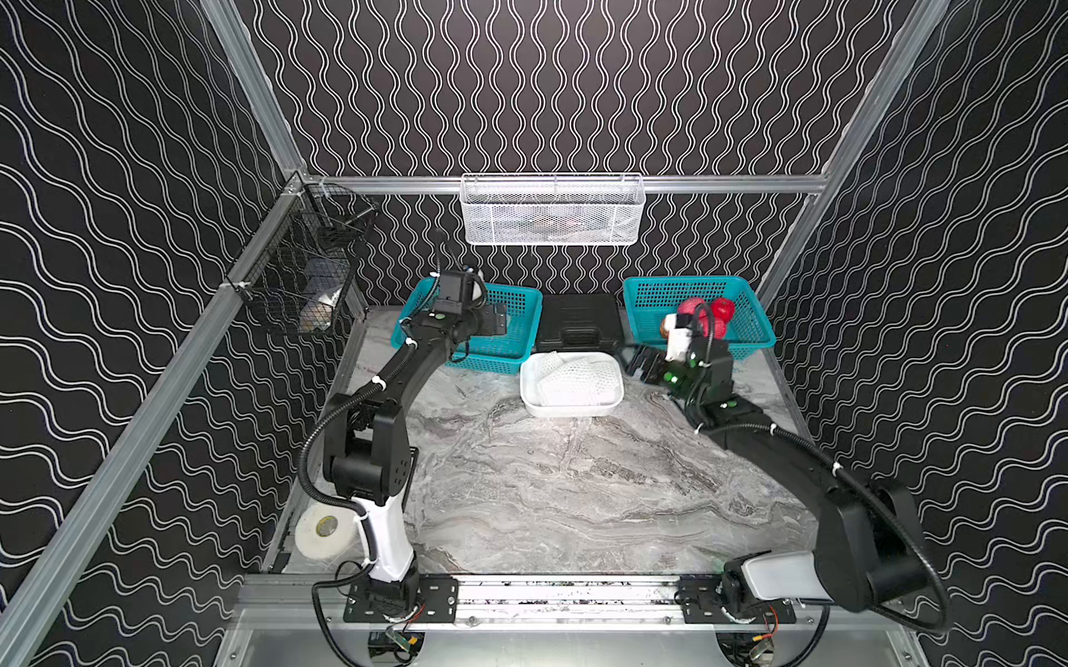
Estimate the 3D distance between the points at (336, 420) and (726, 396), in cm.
58.0
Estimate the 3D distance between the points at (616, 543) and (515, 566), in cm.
20.2
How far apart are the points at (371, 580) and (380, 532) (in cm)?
13.5
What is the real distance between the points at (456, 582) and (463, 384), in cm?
46.1
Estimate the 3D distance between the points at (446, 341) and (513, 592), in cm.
49.5
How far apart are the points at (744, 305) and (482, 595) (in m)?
0.960
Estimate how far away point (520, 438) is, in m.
0.966
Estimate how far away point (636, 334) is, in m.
1.037
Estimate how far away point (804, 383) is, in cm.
104.4
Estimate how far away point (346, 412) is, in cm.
50.4
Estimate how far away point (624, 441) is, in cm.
97.0
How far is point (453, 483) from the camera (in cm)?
91.0
